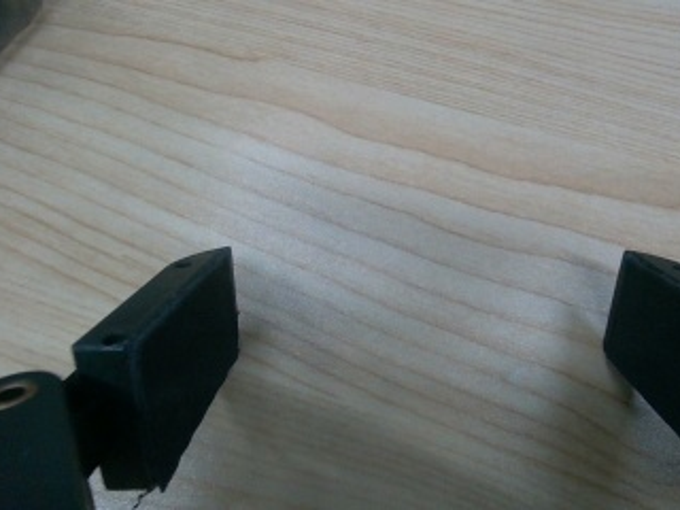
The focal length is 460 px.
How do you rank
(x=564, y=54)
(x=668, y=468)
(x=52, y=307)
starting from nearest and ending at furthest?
1. (x=668, y=468)
2. (x=52, y=307)
3. (x=564, y=54)

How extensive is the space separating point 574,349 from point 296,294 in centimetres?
6.3

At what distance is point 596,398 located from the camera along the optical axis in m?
0.09

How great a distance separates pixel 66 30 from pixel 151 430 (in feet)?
0.49

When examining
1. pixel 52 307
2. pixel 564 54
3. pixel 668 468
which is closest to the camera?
pixel 668 468

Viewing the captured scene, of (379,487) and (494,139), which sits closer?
(379,487)

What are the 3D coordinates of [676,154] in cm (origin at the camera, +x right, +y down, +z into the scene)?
(9.1, -2.7, 11.8)

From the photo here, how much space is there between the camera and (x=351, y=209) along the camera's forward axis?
0.12 metres

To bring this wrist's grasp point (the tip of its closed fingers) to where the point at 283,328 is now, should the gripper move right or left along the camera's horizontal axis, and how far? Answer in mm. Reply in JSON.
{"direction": "left", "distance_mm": 30}

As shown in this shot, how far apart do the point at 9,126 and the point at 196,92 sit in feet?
0.17

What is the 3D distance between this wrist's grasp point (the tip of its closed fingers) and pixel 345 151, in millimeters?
41

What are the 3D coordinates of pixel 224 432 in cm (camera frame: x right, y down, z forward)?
(-2.3, 3.6, 9.5)

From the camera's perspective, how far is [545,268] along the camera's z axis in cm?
10.5

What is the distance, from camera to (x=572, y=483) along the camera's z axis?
8.5cm

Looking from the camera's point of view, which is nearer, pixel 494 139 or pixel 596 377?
pixel 596 377

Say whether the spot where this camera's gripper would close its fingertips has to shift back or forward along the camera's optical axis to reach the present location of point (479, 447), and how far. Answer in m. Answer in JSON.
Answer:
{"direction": "back", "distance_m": 0.022}

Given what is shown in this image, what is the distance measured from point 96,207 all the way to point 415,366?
0.295ft

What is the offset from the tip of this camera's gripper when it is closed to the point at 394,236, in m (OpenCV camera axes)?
(-0.004, -0.011, 0.001)

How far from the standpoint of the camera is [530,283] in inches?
4.09

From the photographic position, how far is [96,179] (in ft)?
0.42

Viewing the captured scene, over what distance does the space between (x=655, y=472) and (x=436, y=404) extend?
44mm

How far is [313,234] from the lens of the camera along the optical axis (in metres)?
0.12

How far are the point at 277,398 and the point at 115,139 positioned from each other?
3.45 inches

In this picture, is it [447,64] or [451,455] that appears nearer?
[451,455]

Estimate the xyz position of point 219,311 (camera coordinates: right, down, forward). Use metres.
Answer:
(-0.021, 0.010, 0.083)

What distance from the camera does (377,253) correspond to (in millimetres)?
111

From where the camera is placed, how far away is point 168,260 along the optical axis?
0.11 metres
